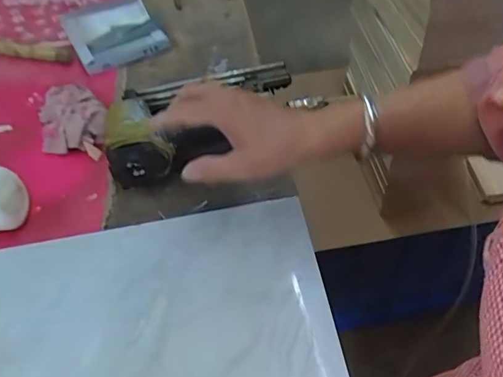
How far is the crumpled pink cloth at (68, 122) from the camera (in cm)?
55.2
